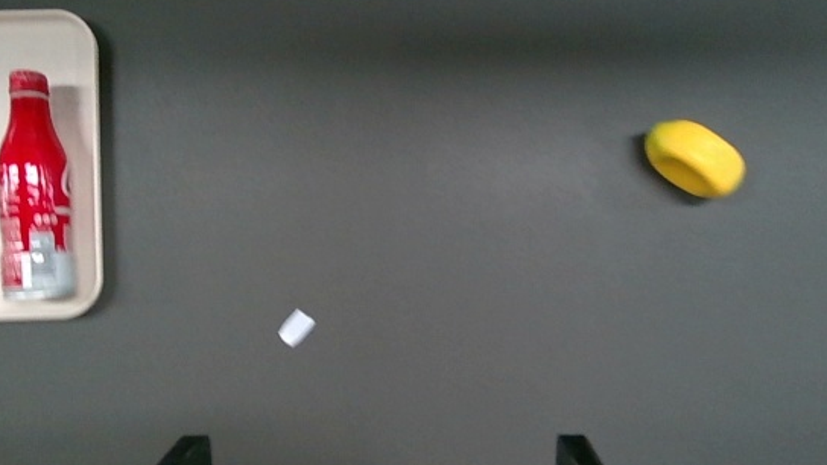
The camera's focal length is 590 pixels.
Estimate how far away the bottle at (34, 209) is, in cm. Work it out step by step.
True size ~ 19.2 cm
Endpoints: (27, 69), (39, 299)
Size in pixels = sqrt((39 - 27)**2 + (299 - 69)**2) = 230 px
Depth = focal length * true size / size in pixels = 590 * 19.2 / 230 = 49.3 cm
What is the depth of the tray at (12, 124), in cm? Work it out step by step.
True size ~ 27.6 cm
Endpoints: (12, 11), (12, 319)
Size in pixels = 319 - 11 = 308 px
Depth = focal length * true size / size in pixels = 590 * 27.6 / 308 = 52.9 cm
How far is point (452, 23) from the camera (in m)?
0.524
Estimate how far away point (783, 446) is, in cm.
52.0
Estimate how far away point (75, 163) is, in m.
0.514
